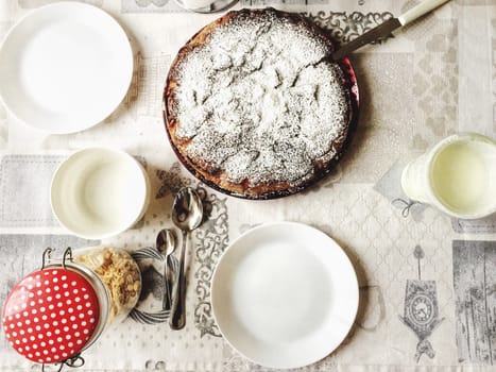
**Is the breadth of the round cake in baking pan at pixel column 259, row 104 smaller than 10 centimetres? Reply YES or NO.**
NO

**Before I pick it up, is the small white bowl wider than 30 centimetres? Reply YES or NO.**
NO

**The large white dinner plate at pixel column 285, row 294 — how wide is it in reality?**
20.1 centimetres

